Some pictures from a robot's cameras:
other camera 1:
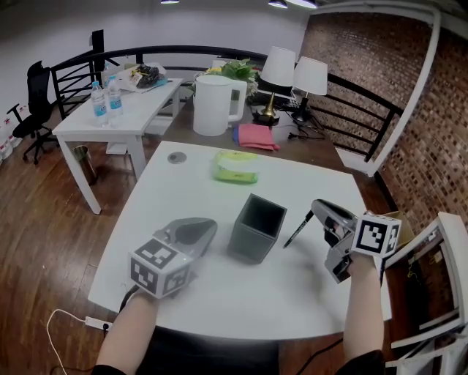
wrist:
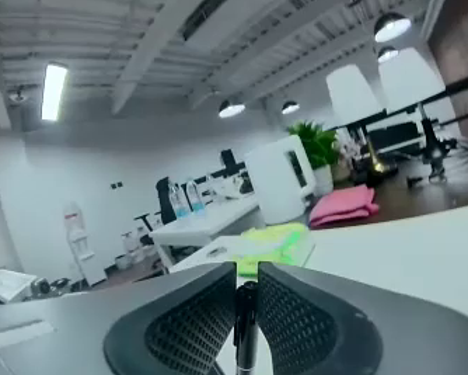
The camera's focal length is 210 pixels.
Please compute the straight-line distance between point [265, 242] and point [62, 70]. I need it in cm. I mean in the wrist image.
approximately 257.7 cm
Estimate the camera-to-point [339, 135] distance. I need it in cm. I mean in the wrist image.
approximately 77.6 cm
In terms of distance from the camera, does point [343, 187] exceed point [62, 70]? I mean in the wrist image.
nope
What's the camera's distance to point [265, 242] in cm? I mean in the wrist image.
approximately 37.8 cm
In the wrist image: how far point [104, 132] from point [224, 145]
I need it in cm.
approximately 278.2 cm
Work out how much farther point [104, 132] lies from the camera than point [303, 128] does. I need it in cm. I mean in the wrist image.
approximately 290.5 cm
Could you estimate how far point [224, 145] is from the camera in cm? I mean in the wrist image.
approximately 525.7 cm
